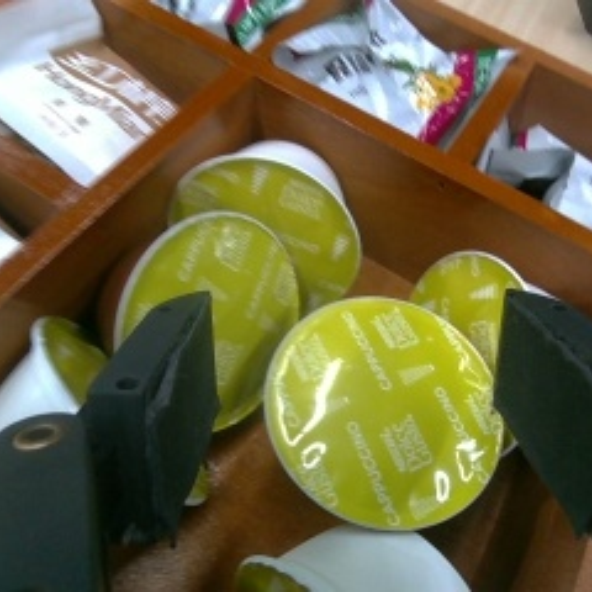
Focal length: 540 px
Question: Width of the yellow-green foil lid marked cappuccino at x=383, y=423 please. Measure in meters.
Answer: approximately 0.053 m

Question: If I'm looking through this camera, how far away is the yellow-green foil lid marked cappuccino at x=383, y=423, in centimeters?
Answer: approximately 11.5 cm

